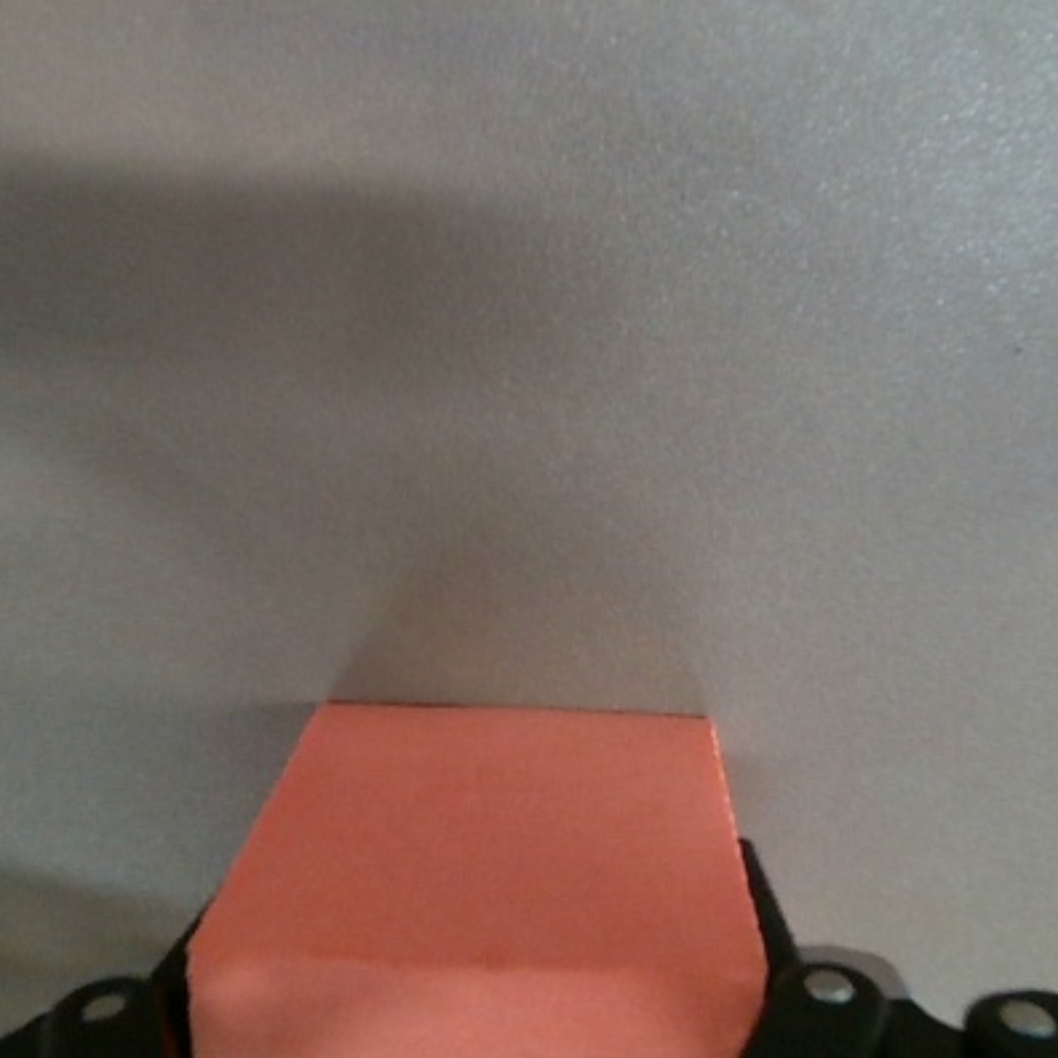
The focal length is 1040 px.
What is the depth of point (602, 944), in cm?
12.0
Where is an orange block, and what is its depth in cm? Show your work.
Position in the image: (482, 928)
Opposite edges: (201, 924), (754, 924)
Size in pixels = 754 − 201 = 553 px
Actual size ≈ 6.6 cm
Depth = focal length × actual size ÷ size in pixels = 1040 × 6.6 ÷ 553 = 12.4 cm
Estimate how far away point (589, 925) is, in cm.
12.3
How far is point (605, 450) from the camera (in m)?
0.15
